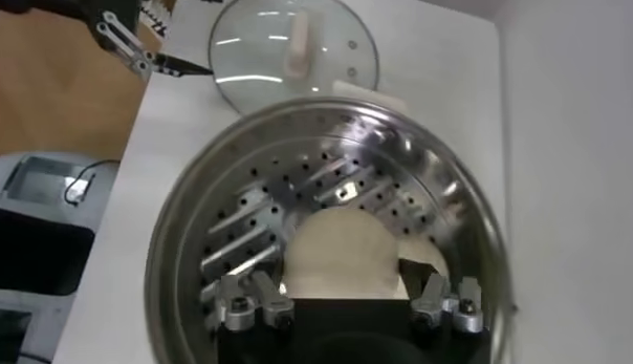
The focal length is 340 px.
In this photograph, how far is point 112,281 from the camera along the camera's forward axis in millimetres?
443

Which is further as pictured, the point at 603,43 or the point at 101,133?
the point at 101,133

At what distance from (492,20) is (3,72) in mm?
1586

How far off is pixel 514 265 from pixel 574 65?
311mm

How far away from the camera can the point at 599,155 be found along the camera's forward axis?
0.423 m

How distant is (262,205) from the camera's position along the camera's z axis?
1.147 ft

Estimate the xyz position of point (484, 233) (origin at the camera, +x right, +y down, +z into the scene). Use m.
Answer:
(0.149, 0.046, 0.299)

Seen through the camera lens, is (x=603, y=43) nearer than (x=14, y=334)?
Yes

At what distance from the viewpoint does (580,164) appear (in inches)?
17.68

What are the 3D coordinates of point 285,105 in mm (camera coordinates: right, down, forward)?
(-28, -68, 309)

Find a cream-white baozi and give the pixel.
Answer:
(337, 248)

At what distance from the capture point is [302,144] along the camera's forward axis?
37.2 cm

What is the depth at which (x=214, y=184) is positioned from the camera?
0.337 meters

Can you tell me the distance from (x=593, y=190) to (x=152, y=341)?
20.05 inches

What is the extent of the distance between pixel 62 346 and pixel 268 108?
1.274 ft

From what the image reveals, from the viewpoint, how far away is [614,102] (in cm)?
41.8

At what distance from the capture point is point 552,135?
503mm

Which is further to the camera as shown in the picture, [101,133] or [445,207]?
[101,133]
